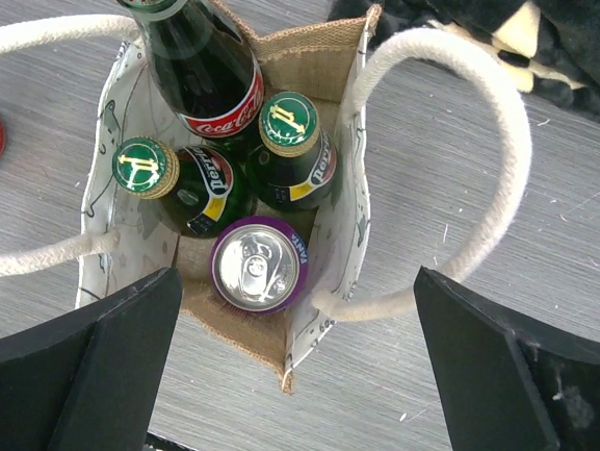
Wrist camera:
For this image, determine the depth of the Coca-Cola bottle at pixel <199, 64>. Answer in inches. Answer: Approximately 7.2 inches
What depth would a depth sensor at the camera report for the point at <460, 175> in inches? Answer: Approximately 14.6 inches
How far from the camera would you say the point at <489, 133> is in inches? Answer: Approximately 14.7 inches
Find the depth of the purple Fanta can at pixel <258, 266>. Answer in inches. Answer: Approximately 10.0 inches
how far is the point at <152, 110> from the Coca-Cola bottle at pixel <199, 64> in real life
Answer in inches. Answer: Approximately 4.0 inches
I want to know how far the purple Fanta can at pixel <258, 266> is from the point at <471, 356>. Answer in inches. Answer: Approximately 6.6 inches
